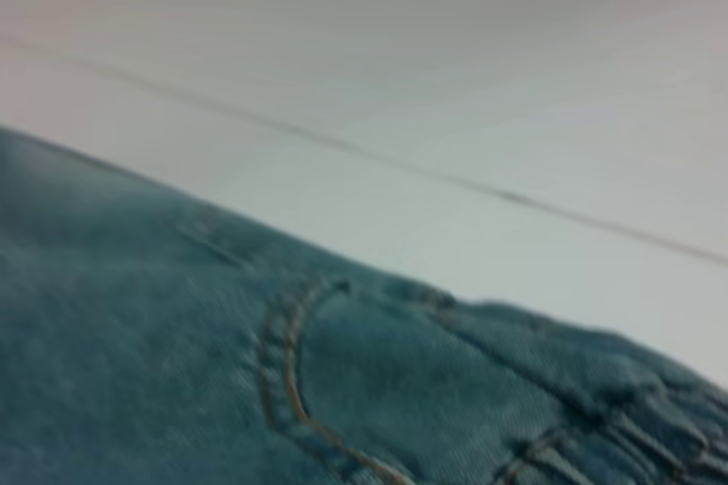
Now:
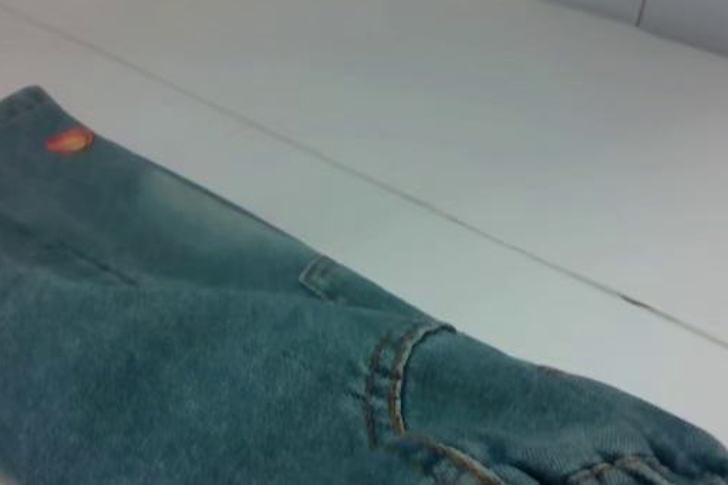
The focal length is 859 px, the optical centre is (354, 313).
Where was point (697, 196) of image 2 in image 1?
[575, 94]
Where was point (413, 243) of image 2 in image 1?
[291, 179]
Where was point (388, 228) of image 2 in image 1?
[266, 167]
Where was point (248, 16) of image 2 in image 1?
out of view
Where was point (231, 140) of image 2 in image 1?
[93, 96]
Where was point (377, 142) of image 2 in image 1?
[249, 80]
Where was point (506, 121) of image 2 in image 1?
[382, 42]
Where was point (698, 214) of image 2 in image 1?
[577, 111]
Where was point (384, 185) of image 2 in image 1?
[259, 123]
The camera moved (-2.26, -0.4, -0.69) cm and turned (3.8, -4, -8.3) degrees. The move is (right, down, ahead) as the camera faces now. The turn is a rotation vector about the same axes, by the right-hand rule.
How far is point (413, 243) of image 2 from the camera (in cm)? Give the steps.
Same point in image 1: (291, 179)
Lens distortion: small
Corrected for the turn = (291, 179) rotated by (-3.8, 4, 8.3) degrees = (367, 234)
Shift in x = 367 - 413 = -46 px
Pixels from centre = 367 - 354 = 13 px
Depth = (focal length * move right - pixels from centre * move ahead) / shift = (859 * (-2.26) - 13 * (-0.69)) / (-46) = (-1941.34 - (-8.97)) / (-46) = -1932.37 / (-46) = 42.0 cm
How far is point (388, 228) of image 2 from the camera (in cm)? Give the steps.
Same point in image 1: (266, 167)
Lens distortion: small
Corrected for the turn = (266, 167) rotated by (-3.8, 4, 8.3) degrees = (344, 219)
Shift in x = 344 - 388 = -44 px
Pixels from centre = 344 - 354 = -10 px
Depth = (focal length * move right - pixels from centre * move ahead) / shift = (859 * (-2.26) - (-10) * (-0.69)) / (-44) = (-1941.34 - 6.9) / (-44) = -1948.24 / (-44) = 44.3 cm
